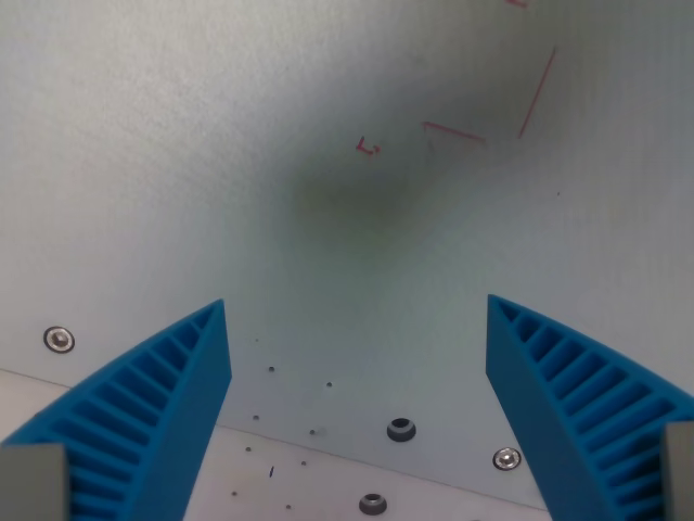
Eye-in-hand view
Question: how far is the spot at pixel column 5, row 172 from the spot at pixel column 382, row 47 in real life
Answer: 197 mm

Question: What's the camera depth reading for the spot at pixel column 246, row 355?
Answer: 371 mm

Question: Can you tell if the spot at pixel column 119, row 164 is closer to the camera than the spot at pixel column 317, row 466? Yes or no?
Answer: Yes

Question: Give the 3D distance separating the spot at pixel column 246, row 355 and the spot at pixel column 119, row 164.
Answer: 122 mm

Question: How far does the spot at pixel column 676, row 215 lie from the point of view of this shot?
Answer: 338 mm

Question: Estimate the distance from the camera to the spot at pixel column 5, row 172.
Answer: 334 mm

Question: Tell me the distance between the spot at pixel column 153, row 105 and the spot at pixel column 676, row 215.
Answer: 266 mm

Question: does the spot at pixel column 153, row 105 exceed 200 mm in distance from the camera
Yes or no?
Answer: Yes

